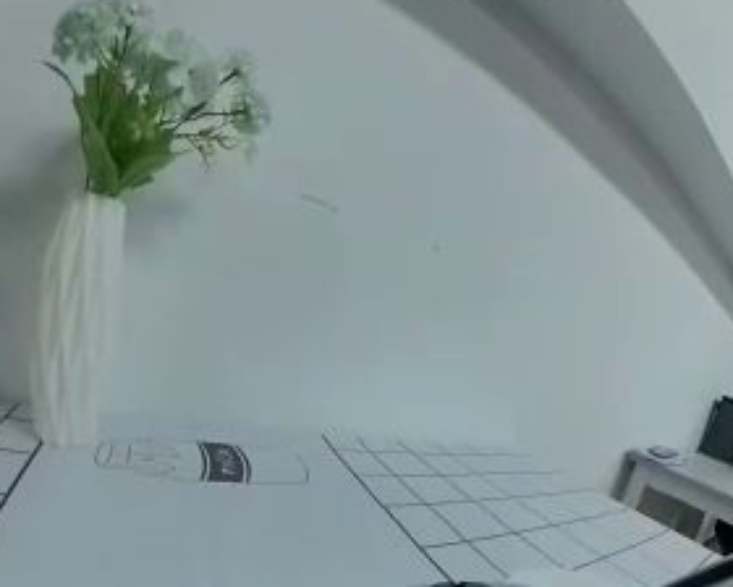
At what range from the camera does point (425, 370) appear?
536mm

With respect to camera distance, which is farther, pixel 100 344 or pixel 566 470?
pixel 566 470

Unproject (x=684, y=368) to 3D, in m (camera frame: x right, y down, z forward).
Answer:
(0.939, 0.179, 0.921)

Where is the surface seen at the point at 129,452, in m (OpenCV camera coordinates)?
(-0.206, 0.121, 0.307)

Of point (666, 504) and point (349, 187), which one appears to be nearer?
point (349, 187)

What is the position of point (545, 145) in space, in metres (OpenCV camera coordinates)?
(0.268, -0.246, 0.586)

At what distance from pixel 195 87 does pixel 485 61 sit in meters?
0.394

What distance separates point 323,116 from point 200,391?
324 mm

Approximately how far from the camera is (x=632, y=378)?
30.70 inches

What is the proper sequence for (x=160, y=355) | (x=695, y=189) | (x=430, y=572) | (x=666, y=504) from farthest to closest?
(x=666, y=504), (x=695, y=189), (x=160, y=355), (x=430, y=572)

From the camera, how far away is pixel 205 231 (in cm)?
41.5

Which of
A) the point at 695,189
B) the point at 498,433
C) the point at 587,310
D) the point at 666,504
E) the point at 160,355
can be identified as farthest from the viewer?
the point at 666,504

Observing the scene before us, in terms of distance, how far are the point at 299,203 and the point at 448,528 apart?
0.363 metres

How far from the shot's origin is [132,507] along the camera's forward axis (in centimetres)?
23.1

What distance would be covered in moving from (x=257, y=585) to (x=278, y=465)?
170 millimetres

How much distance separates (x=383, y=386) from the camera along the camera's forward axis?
51.2 centimetres

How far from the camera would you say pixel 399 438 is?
512 mm

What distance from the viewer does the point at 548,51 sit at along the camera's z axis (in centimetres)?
56.8

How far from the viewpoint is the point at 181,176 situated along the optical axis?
0.401 m

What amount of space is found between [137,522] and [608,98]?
2.867 feet

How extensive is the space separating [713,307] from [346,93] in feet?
4.110

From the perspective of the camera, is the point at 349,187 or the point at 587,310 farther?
the point at 587,310

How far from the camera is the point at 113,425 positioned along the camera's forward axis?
1.151ft
